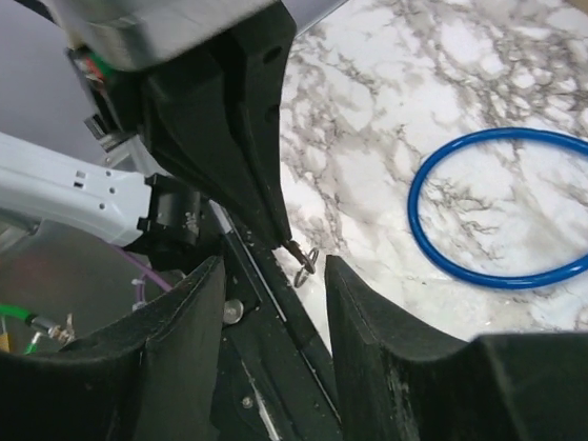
Query: How far into the scene is the point at (98,349), counting from the camera? [centimeters] Answer in a sentence.
Result: That's 7.1 centimeters.
Query: If you measured from the camera, would the point at (97,86) or the point at (558,82) be closer? Answer in a sentence.
Result: The point at (97,86) is closer to the camera.
Query: Is the point at (232,406) more than 30 centimeters from where the picture was taken? Return a boolean.
Result: True
Query: Are the camera and the point at (304,416) less than 80 centimeters apart? Return a boolean.
Result: True
Query: Could you estimate how far the point at (401,88) is from the camera? [centimeters] Tell me briefly.
Result: Roughly 53.4 centimeters.
Query: what depth is the point at (511,54) at
[centimeters] Answer in a sentence.
Result: It's about 49.7 centimeters away.
